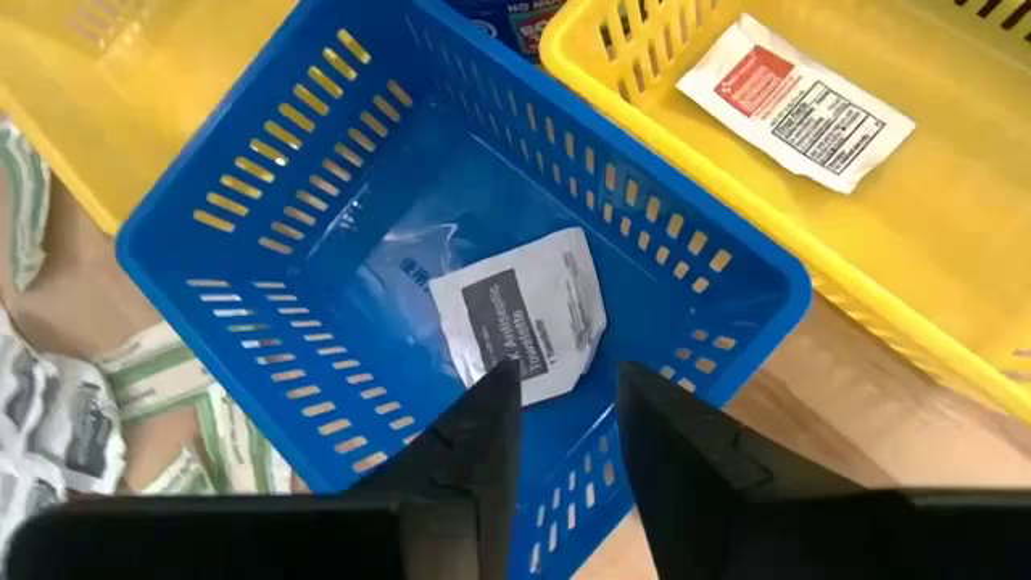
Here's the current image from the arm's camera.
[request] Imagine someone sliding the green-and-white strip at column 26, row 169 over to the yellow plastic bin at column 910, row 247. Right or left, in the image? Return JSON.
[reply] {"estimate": "right"}
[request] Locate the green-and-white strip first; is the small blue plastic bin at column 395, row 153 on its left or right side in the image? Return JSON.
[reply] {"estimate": "right"}
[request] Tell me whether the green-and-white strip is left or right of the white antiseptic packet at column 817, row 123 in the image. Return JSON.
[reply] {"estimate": "left"}
